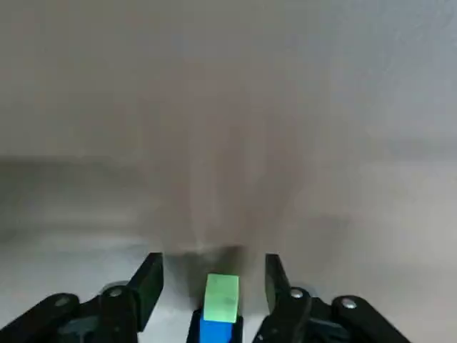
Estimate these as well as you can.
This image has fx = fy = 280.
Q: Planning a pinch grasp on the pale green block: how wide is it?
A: 19 millimetres
